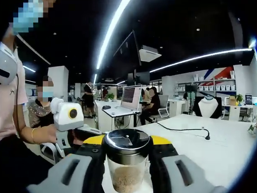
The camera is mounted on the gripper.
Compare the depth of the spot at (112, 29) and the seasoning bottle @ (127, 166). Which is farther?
The spot at (112, 29).

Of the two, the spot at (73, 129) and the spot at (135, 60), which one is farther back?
The spot at (135, 60).

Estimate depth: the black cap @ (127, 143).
3.3 inches.

